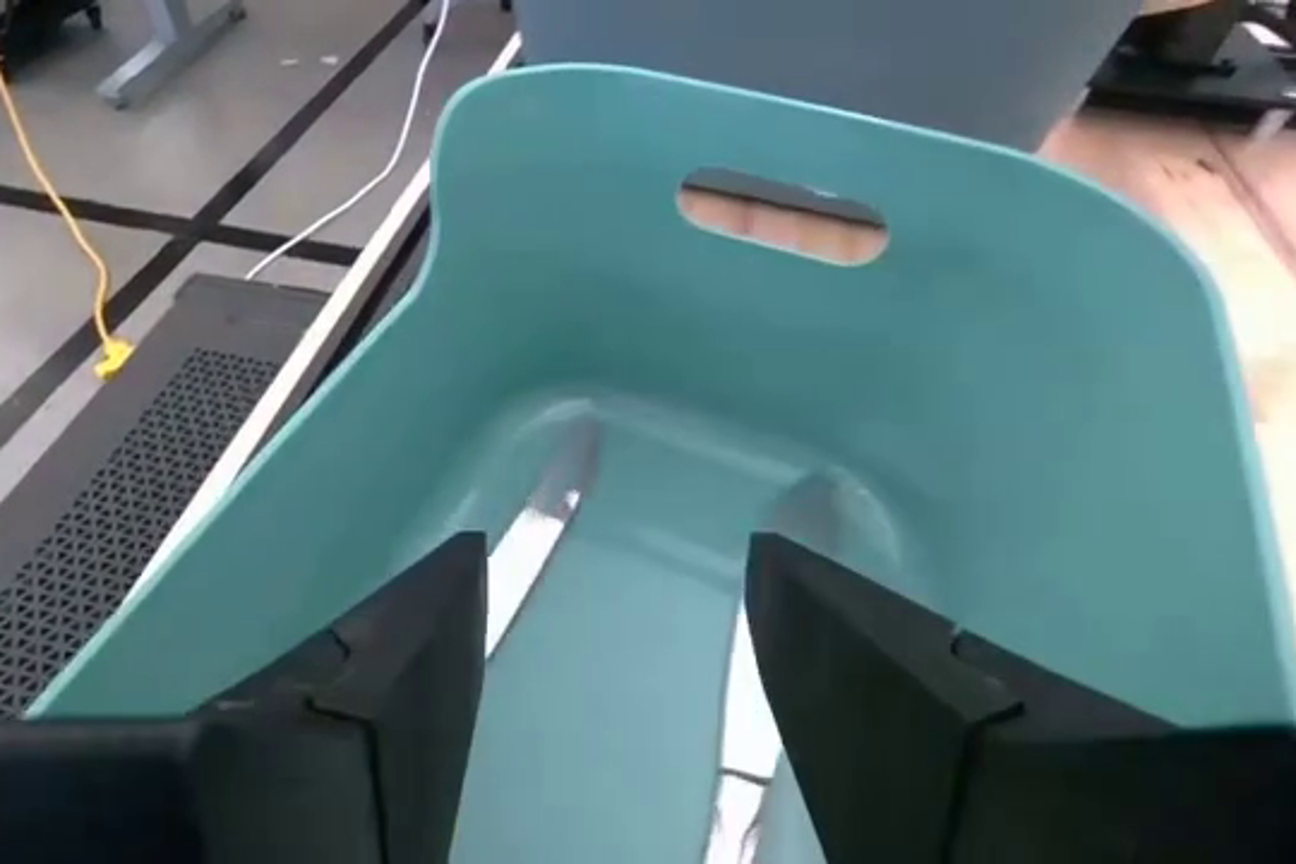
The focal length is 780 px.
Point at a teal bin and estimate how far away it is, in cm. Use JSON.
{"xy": [990, 373], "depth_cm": 21.3}
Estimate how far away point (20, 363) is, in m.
1.534
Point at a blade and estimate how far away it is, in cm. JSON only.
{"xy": [526, 548], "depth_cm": 24.6}
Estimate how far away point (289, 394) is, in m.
0.266
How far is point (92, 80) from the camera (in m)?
2.333
